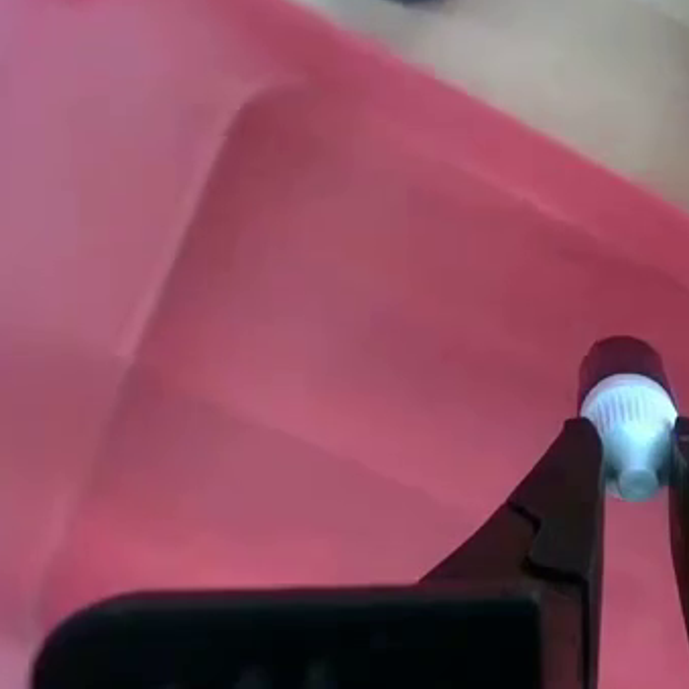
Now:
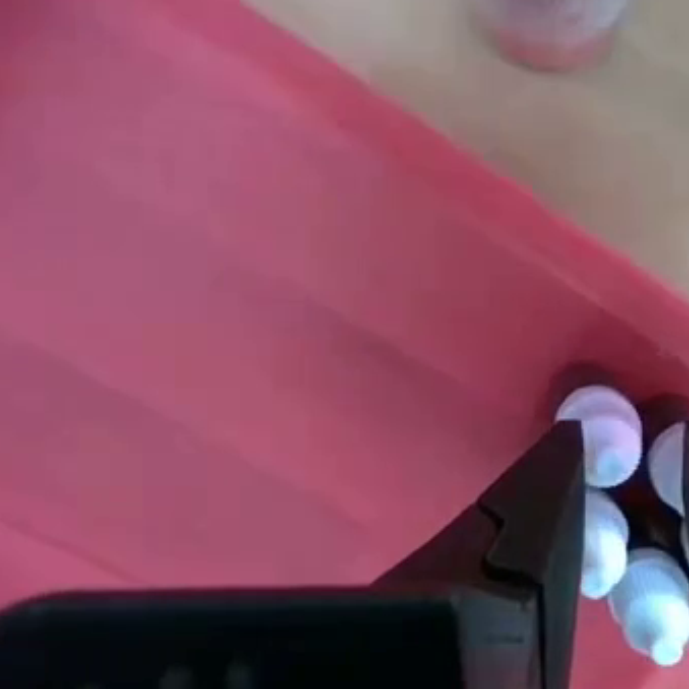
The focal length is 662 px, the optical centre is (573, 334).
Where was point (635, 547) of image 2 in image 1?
out of view
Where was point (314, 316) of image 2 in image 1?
hidden
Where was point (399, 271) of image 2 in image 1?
[660, 357]
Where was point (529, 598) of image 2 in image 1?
on the gripper
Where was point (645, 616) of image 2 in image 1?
out of view
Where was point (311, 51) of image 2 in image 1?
[570, 163]
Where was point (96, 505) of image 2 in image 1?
hidden
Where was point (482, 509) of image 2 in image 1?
on the gripper
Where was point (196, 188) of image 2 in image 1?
[470, 301]
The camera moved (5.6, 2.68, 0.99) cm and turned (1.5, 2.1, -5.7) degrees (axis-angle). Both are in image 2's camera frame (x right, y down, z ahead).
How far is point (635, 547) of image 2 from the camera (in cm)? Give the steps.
Same point in image 1: out of view, so can't triangulate
Estimated depth ≈ 14.3 cm
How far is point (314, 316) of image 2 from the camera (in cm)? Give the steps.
Same point in image 1: hidden, so can't triangulate
Estimated depth ≈ 15.6 cm
